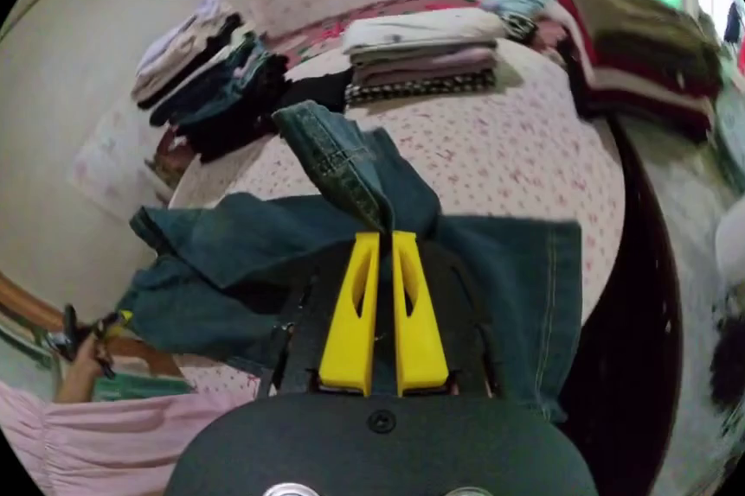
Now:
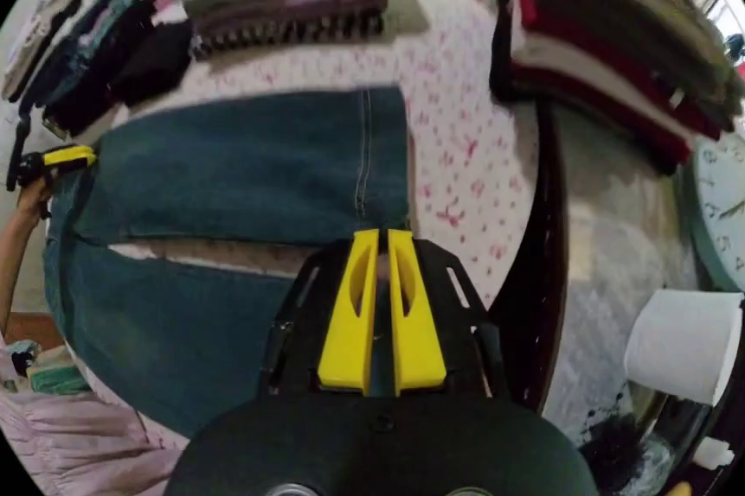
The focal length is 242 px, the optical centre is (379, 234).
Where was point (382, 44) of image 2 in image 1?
[498, 93]
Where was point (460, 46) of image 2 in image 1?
[548, 90]
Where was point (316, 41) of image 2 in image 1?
[451, 92]
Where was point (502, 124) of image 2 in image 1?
[590, 132]
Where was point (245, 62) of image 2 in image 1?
[400, 107]
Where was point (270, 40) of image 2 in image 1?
[417, 91]
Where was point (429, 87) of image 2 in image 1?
[539, 116]
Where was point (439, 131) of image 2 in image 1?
[555, 140]
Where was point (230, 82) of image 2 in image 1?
[391, 119]
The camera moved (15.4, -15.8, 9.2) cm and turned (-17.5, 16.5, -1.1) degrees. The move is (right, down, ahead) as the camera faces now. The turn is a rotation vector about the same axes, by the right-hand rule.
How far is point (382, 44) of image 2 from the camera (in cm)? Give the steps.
Match in image 1: (498, 93)
Lens distortion: too large to triangulate
Depth: about 32.4 cm
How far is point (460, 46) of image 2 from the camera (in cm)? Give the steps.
Match in image 1: (548, 90)
Lens distortion: too large to triangulate
Depth: about 32.2 cm
